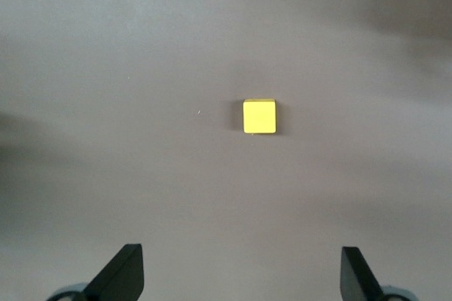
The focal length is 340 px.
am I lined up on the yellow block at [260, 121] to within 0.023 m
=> Nope.
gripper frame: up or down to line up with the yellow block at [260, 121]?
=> Up.
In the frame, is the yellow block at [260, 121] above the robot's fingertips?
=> Yep.
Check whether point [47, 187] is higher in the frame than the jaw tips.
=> Yep.
